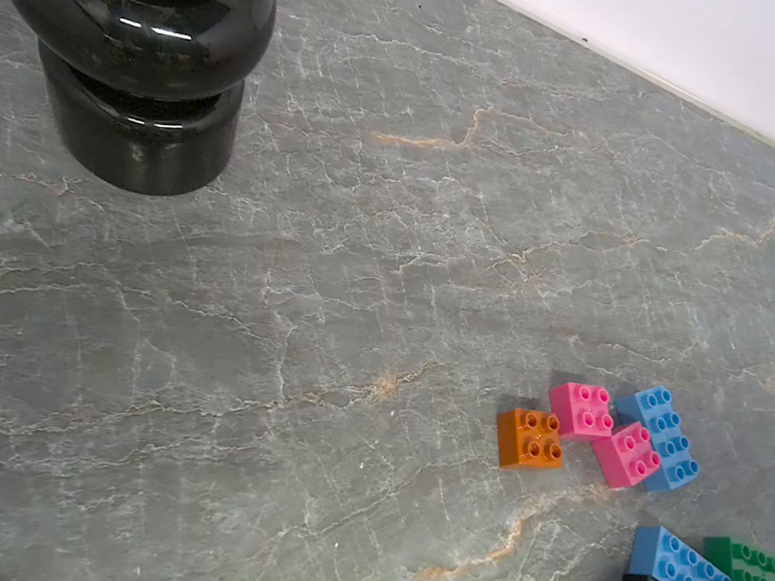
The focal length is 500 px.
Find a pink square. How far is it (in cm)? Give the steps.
Position in the image: (579, 400)
Edges: (578, 384), (586, 440)
Apparent size = sqrt((586 - 578)^2 + (440 - 384)^2) = 57 px
Actual size ≈ 3.4 cm
Depth = focal length * actual size / apparent size = 500 * 3.4 / 57 = 29.8 cm
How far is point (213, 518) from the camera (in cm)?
23.5
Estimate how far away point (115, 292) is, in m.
0.247
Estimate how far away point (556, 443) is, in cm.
30.5
